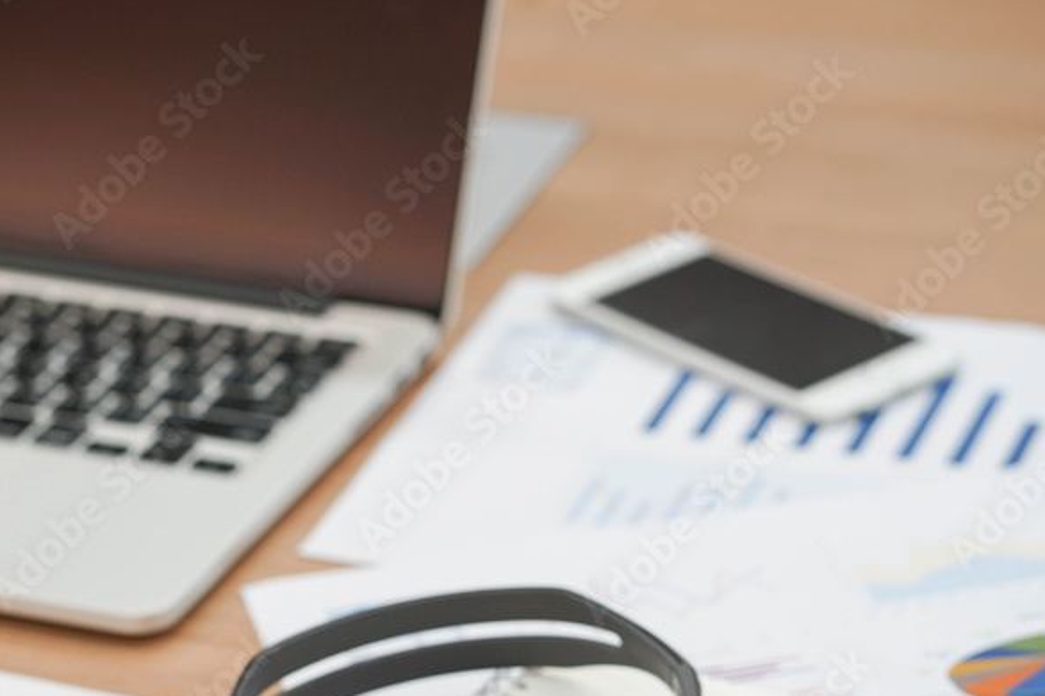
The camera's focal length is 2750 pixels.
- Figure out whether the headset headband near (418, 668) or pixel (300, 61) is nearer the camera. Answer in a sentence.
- I'd say the headset headband near (418, 668).
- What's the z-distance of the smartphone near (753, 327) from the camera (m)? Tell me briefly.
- About 0.962 m.
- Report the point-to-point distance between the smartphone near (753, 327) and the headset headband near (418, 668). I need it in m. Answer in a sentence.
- It comes to 0.245 m.
